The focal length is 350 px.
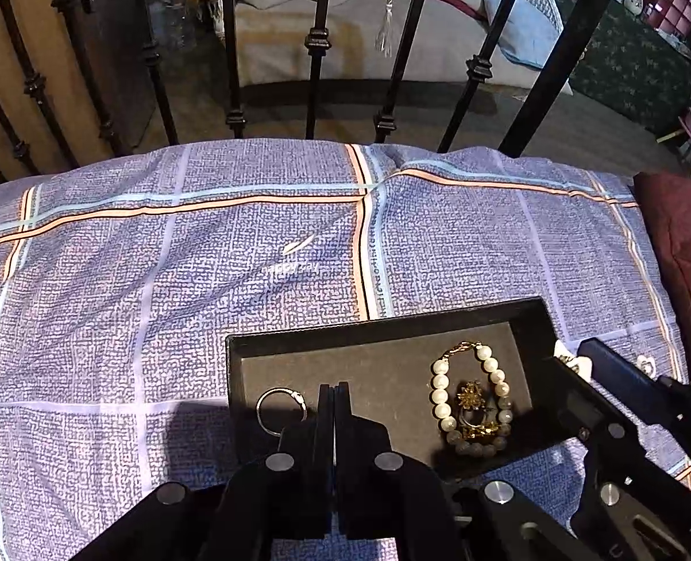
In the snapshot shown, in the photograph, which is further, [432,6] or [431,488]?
[432,6]

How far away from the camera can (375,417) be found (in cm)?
20.0

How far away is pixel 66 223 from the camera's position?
0.719 feet

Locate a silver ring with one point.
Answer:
(280, 407)

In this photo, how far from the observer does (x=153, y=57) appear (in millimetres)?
348

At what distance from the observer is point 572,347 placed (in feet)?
0.789

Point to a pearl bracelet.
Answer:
[471,391]

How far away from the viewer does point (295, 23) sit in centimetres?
72.2

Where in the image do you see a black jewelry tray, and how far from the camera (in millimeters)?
(382, 325), 191 millimeters

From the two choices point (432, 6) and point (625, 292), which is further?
point (432, 6)

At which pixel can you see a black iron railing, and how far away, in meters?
(319, 41), 0.373 meters

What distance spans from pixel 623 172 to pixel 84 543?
6.950ft

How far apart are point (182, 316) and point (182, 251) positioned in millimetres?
50

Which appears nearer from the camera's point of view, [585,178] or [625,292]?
[625,292]

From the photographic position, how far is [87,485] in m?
0.144

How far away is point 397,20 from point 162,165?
880mm

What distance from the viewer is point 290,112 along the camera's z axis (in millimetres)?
1067

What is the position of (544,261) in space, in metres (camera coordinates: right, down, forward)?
(0.173, -0.019, 0.272)

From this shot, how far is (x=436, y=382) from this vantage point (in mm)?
209

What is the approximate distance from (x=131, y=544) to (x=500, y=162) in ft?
1.264

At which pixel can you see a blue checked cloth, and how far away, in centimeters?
(164,288), 21.2 centimeters

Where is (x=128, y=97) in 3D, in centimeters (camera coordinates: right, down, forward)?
(-63.4, -55.8, 80.0)
